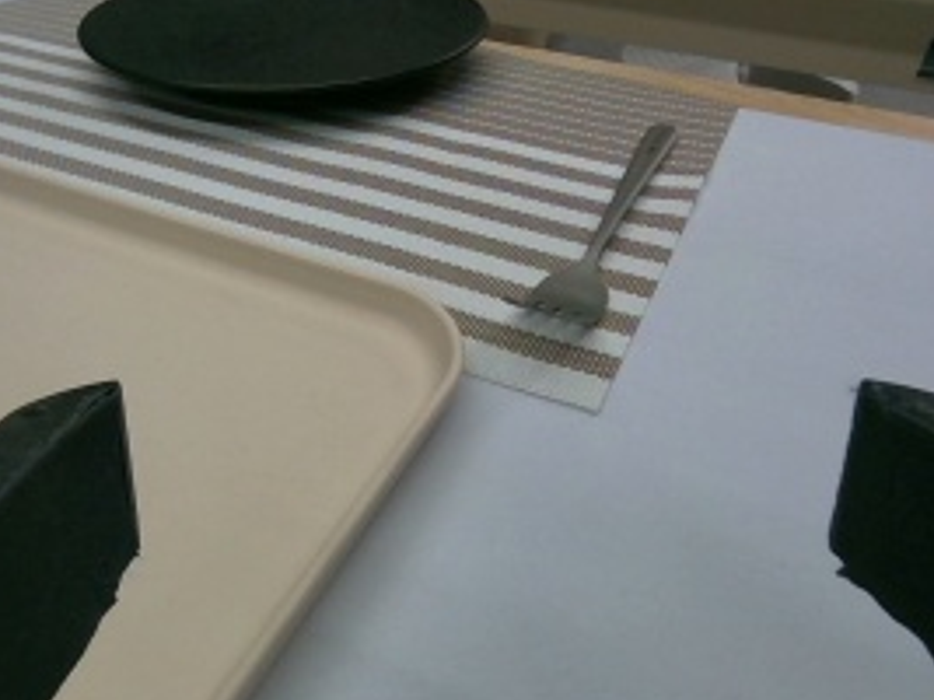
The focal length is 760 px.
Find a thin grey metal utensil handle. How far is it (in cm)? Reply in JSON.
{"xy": [655, 141], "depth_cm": 32.8}
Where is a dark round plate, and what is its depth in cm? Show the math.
Location: (295, 29)
Edge pixels: (78, 29), (484, 29)
Apparent span = 484 - 78 = 406 px
Real span ≈ 20.2 cm
Distance from the camera = focal length · real span / apparent span = 760 · 20.2 / 406 = 37.8 cm
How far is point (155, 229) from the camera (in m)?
0.256
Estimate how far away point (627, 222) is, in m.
0.283
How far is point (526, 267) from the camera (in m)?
0.258
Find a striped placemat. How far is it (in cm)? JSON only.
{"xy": [439, 190], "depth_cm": 29.7}
